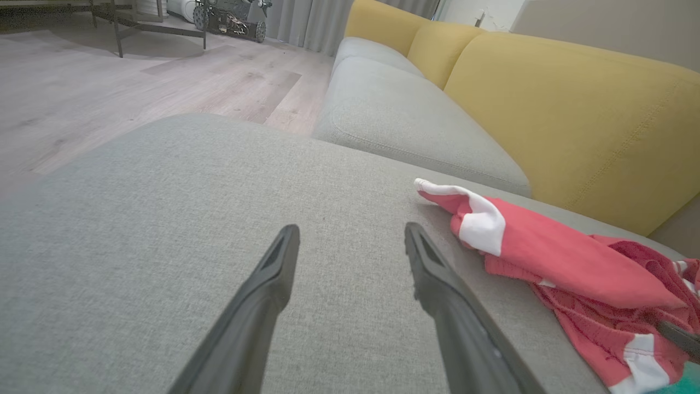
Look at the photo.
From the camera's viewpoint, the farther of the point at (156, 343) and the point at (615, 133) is the point at (615, 133).
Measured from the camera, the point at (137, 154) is 27.8cm away.
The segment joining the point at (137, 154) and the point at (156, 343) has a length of 22.2cm.
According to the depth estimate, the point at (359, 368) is 16.5cm from the camera.
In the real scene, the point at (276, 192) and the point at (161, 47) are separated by 217.2cm, point to point.
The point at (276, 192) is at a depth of 27.2cm.
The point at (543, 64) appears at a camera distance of 79.6cm.
